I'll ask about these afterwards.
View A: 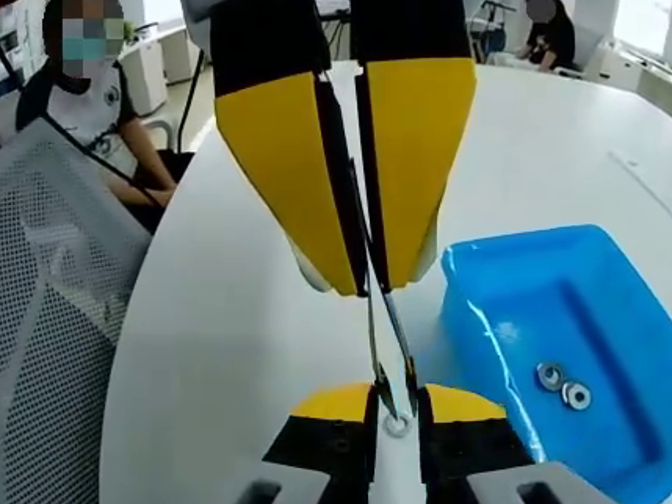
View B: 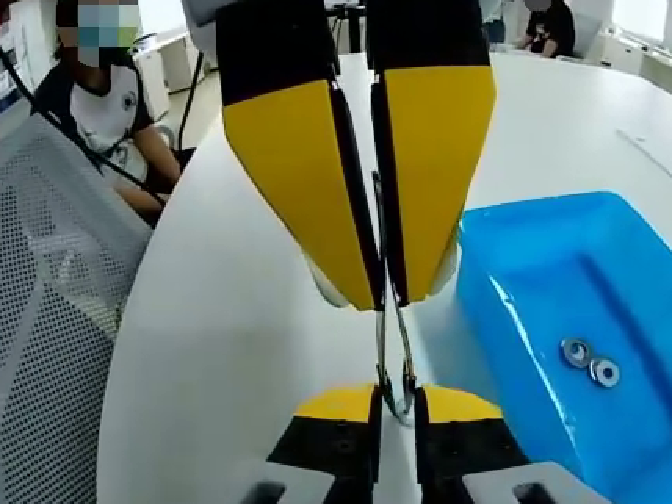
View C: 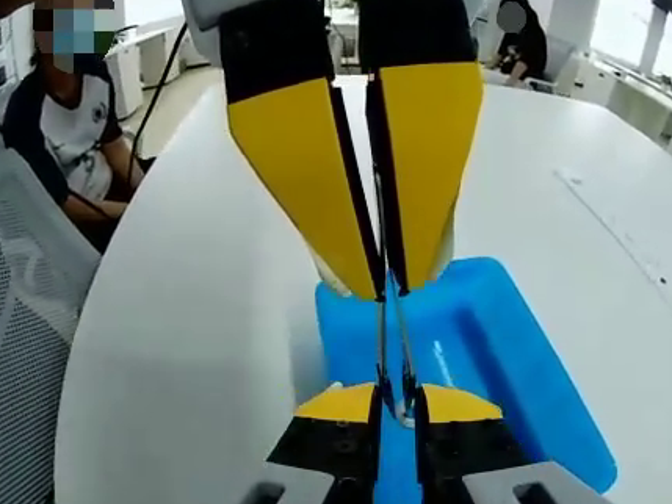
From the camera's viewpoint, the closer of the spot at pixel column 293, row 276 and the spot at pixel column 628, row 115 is the spot at pixel column 293, row 276.
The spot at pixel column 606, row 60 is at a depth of 272.1 centimeters.
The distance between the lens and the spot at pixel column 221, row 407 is 18.7 centimeters.
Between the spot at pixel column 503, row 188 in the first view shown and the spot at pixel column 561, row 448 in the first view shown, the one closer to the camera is the spot at pixel column 561, row 448 in the first view shown.
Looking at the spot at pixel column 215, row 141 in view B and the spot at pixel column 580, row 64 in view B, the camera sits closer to the spot at pixel column 215, row 141 in view B.
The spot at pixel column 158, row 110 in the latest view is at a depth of 269.4 centimeters.
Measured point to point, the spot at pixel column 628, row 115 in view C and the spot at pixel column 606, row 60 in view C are 194.3 centimeters apart.
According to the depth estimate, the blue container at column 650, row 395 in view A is 11.5 centimeters from the camera.
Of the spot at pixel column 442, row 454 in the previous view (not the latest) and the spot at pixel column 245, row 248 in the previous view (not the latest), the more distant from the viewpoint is the spot at pixel column 245, row 248 in the previous view (not the latest).
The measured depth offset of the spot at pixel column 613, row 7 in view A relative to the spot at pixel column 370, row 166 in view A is 201.2 centimeters.
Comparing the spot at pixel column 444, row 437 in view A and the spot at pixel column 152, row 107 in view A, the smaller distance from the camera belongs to the spot at pixel column 444, row 437 in view A.
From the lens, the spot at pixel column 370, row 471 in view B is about 6.8 centimeters away.
